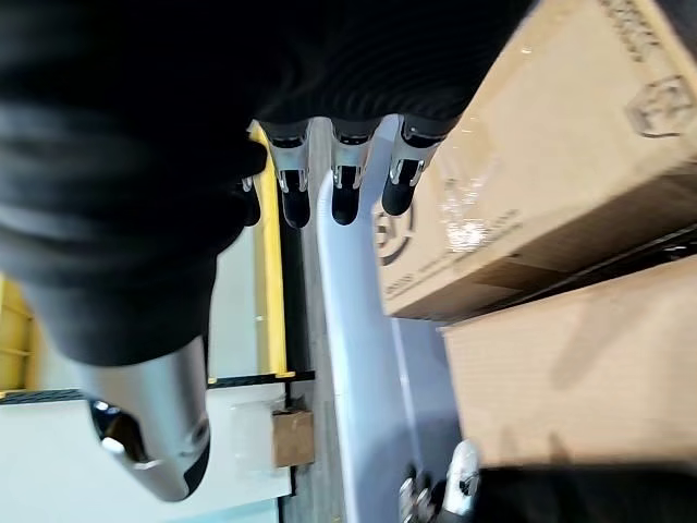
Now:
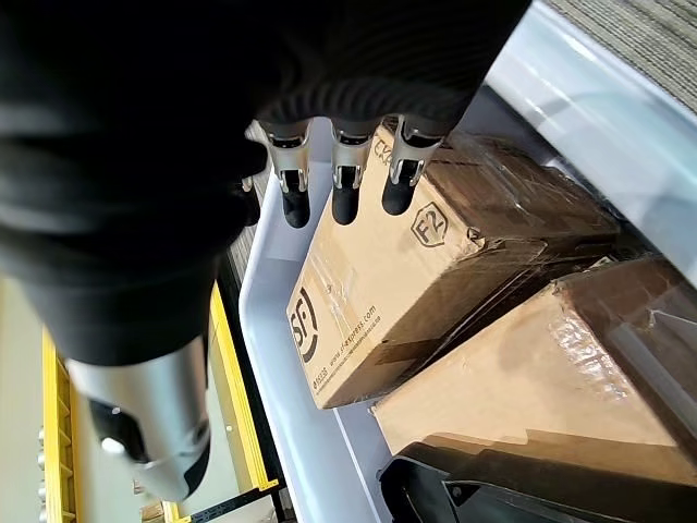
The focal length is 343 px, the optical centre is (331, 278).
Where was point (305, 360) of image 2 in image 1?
[384, 263]
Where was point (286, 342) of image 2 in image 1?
[362, 242]
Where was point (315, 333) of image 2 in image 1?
[408, 235]
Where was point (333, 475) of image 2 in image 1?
[380, 379]
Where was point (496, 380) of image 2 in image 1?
[652, 327]
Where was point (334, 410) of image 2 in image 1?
[394, 321]
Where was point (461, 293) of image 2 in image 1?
[647, 215]
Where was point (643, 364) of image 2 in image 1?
out of view
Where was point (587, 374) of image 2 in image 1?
out of view
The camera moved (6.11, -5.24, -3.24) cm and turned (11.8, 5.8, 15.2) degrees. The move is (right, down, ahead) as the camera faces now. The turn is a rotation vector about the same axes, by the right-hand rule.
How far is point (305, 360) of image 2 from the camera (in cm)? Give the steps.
In image 1: (384, 263)
Lens distortion: small
Without the rotation = (384, 263) rotated by (-11.8, -5.8, -15.2) degrees = (353, 324)
Parallax in x = 353 - 305 = 48 px
Pixels from centre = 353 - 331 = 22 px
Depth = (focal length × move right - pixels from centre × move ahead) / parallax = (343 × 6.11 - 22 × (-3.24)) / 48 = (2095.73 - (-71.28)) / 48 = 2167.01 / 48 = 45.1 cm
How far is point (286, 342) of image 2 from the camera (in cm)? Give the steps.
In image 1: (362, 242)
Lens distortion: small
Without the rotation = (362, 242) rotated by (-11.8, -5.8, -15.2) degrees = (326, 310)
Parallax in x = 326 - 286 = 40 px
Pixels from centre = 326 - 331 = -5 px
Depth = (focal length × move right - pixels from centre × move ahead) / parallax = (343 × 6.11 - (-5) × (-3.24)) / 40 = (2095.73 - 16.2) / 40 = 2079.53 / 40 = 52.0 cm
